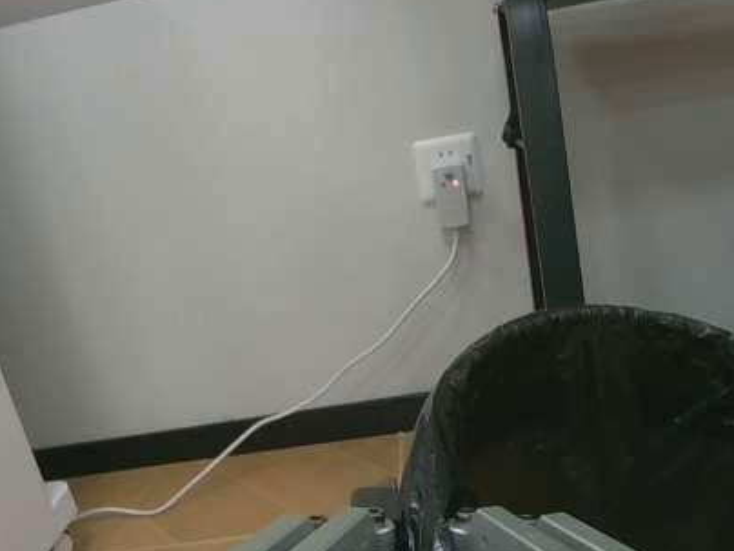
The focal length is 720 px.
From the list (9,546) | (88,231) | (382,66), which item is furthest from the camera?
(88,231)

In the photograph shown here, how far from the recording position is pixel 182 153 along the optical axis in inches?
40.93

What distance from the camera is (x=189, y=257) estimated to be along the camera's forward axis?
108.1cm

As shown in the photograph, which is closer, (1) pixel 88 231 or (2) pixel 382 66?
(2) pixel 382 66

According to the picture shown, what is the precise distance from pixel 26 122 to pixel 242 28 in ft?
1.126

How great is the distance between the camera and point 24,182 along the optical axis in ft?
3.497

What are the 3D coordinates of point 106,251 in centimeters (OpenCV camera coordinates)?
(-39.3, -3.3, 108.7)

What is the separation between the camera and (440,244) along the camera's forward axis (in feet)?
3.441

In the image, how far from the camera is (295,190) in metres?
1.043

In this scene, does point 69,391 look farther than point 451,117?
Yes

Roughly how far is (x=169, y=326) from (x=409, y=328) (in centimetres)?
37.3

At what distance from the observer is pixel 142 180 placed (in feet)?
3.459

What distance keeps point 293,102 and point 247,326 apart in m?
0.341

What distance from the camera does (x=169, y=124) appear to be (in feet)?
3.379

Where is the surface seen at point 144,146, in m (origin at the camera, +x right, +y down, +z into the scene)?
(-0.317, -0.182, 1.040)

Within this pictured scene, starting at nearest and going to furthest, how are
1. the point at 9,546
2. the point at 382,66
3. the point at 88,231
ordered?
the point at 9,546
the point at 382,66
the point at 88,231

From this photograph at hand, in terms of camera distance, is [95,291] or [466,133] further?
[95,291]

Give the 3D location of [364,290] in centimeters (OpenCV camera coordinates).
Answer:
(-0.4, 2.5, 107.5)

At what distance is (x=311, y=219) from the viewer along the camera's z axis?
1.052 metres

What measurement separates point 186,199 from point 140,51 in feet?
0.677

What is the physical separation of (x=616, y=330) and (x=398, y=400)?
2.842ft

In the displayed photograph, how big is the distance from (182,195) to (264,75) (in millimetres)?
209

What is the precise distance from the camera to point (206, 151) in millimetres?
1037
